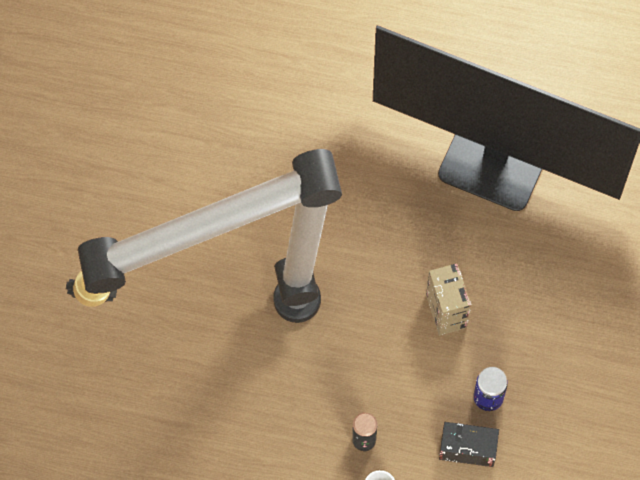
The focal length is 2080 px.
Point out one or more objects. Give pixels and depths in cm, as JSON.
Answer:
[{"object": "box", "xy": [469, 444], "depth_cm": 453.7}]

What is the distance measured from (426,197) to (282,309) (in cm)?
43.9

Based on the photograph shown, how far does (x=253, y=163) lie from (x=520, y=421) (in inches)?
34.14

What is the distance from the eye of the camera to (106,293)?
431.0 centimetres

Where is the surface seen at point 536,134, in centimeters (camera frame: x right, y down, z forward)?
(47.7, -23.2, 458.9)

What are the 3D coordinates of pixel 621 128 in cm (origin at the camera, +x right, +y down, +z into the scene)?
(63.5, -23.5, 438.6)

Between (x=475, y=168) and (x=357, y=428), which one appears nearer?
(x=357, y=428)

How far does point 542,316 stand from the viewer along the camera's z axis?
472.4 cm

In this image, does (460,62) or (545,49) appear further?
(545,49)

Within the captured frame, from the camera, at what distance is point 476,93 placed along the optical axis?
4.532 meters

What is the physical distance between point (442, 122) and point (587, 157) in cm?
35.9

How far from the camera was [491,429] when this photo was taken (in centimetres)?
454.9

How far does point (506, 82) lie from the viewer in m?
4.422

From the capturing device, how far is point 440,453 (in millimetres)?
4554

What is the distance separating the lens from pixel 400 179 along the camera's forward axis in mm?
4845

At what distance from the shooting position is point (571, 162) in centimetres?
464.3

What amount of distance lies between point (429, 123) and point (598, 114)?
0.523m
